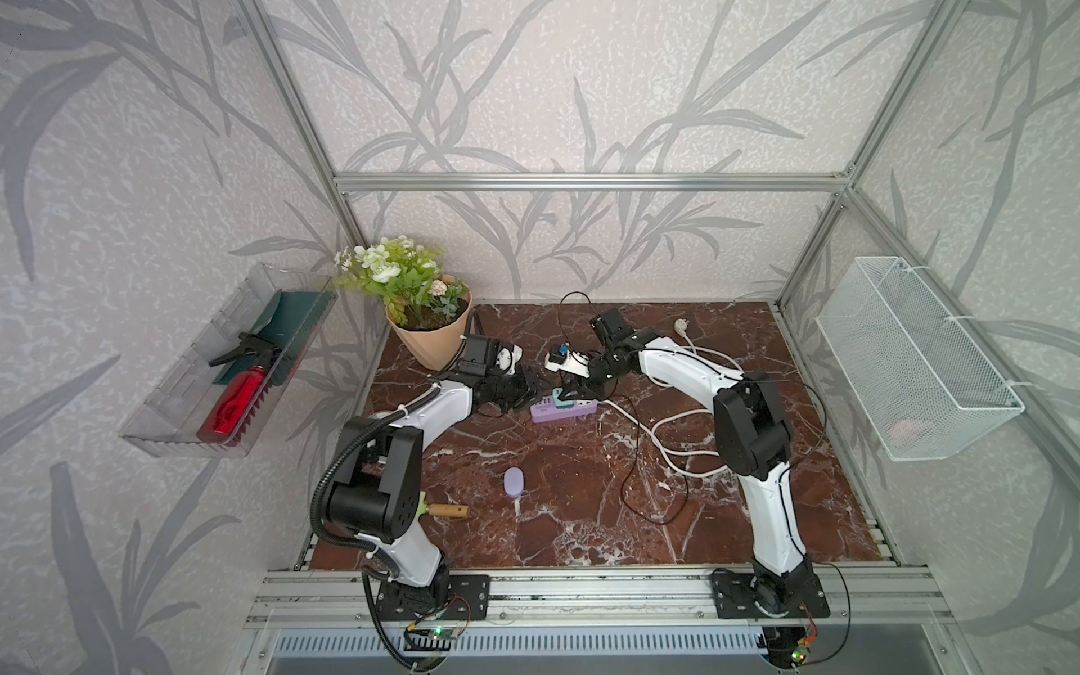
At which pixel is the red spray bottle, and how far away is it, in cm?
(238, 395), 61.3 cm
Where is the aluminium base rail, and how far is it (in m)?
(878, 597), 0.763 m
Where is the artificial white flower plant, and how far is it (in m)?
(404, 273), 0.887 m
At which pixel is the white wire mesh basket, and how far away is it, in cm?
(933, 398), 62.2 cm
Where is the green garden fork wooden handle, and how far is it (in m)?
(446, 510), 0.832 m
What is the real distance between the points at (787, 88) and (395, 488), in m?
1.00
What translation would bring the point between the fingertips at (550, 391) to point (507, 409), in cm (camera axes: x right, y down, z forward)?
-8.6, 3.0, -5.7
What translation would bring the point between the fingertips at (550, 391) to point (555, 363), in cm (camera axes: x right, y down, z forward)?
1.4, -6.8, -8.4
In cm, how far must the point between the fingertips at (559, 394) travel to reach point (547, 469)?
16.6
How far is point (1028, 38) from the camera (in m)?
0.61
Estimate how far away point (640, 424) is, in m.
0.96
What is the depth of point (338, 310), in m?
1.03
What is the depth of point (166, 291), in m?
0.59
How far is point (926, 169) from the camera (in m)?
0.79
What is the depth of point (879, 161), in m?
0.90
